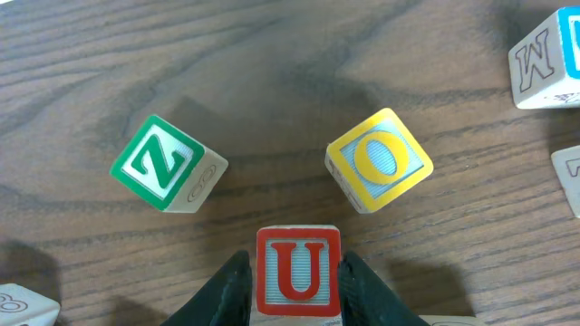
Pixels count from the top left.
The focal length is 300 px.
(1) How wide is the block located at x=168, y=167, for grasping purposes (centimetres)? Just the number.
Solution: 4
(2) Tell me the distance from the camera to the block located at x=168, y=167. (Unit: centimetres) Just the number.
Solution: 11
(3) Measure the block located at x=168, y=167 to the cube located at x=545, y=55, straight line. (Unit: centimetres) Just the number.
Solution: 16
